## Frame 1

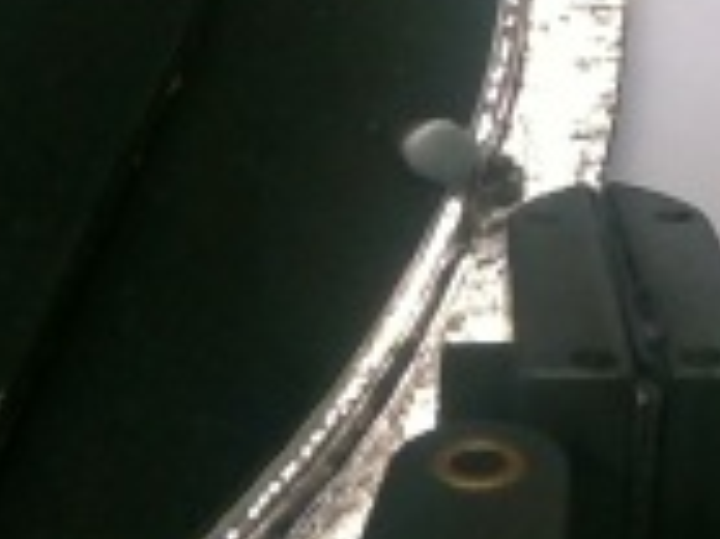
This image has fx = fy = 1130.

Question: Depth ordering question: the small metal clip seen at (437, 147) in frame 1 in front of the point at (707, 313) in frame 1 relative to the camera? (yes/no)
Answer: No

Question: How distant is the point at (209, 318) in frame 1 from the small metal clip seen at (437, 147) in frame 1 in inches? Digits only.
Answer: 1.0

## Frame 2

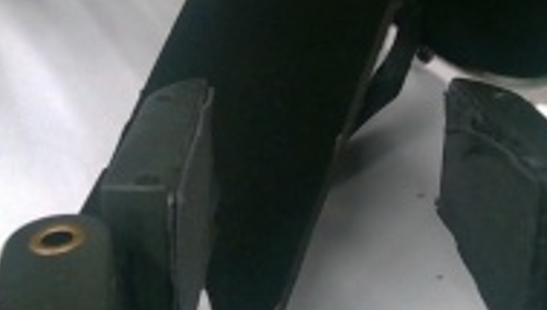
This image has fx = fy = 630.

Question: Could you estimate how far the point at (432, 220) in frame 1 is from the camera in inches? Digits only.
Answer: 3.9

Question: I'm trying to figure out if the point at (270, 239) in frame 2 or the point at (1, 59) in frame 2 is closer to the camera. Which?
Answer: point at (270, 239) in frame 2

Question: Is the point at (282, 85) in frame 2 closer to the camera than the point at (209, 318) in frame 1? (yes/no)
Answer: No

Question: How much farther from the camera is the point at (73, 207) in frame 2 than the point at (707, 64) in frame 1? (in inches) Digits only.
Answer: 2.3

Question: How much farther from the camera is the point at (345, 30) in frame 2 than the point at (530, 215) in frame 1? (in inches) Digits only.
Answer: 1.0

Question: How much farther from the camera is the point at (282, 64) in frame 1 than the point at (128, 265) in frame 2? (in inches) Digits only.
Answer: 1.6

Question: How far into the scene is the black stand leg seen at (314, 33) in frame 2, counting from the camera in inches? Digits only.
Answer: 4.9

